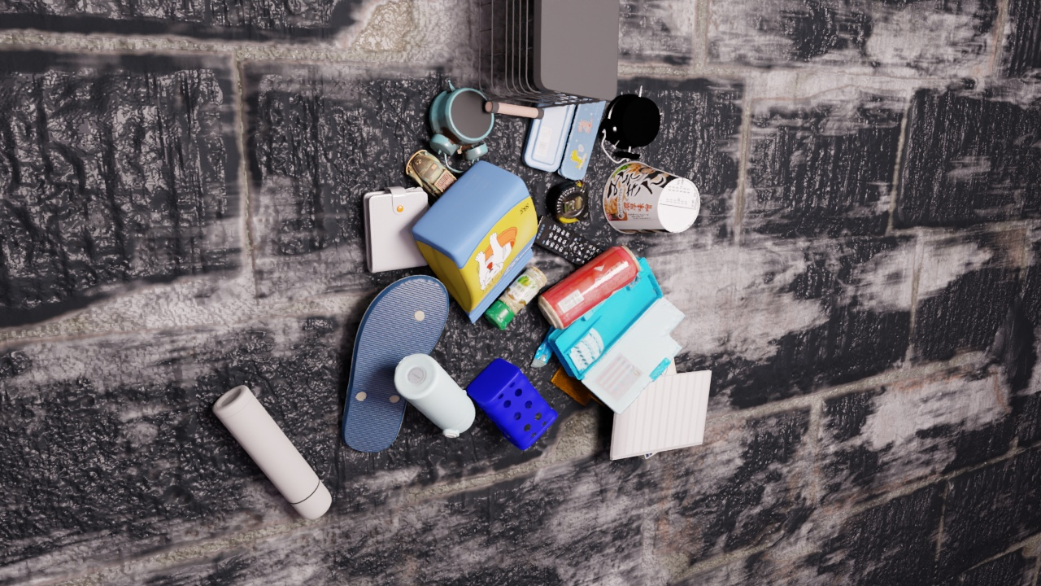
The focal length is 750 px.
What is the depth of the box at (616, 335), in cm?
127.3
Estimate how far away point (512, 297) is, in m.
1.158
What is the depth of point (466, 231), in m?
1.045
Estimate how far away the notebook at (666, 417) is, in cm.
133.3
